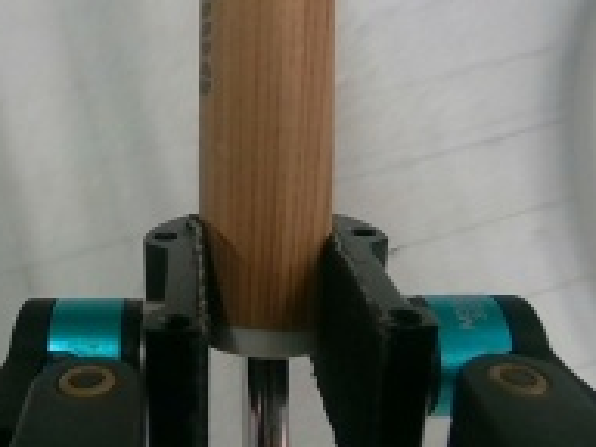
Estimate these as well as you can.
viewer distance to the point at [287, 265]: 9.3 cm
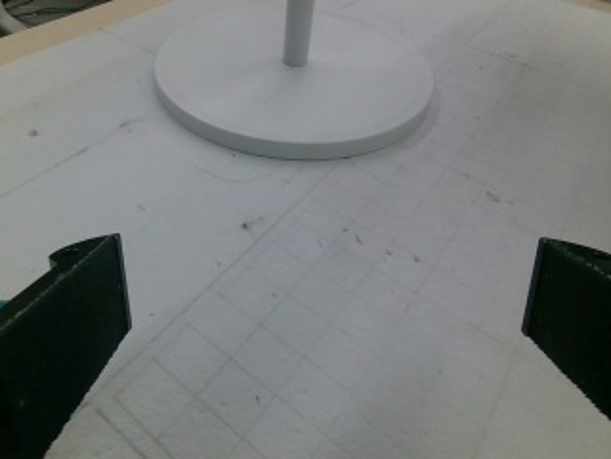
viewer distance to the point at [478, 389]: 17.2 cm
